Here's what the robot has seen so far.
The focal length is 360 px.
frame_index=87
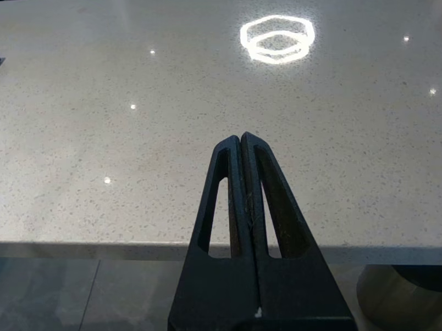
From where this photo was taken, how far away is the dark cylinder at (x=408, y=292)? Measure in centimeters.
83.3 cm.
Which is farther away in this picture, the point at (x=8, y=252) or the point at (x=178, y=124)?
The point at (x=178, y=124).
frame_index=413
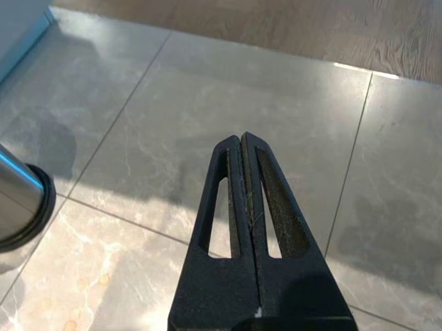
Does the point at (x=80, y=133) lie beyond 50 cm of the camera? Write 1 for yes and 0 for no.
1
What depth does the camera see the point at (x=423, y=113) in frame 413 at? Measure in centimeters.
84.0 cm.
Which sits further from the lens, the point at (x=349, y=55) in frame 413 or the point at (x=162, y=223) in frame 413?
The point at (x=349, y=55) in frame 413.
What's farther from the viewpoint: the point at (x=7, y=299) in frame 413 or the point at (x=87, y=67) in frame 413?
The point at (x=87, y=67) in frame 413.
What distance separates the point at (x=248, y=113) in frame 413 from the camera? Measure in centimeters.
88.7 cm.
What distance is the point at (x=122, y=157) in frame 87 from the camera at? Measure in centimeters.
41.3 cm.
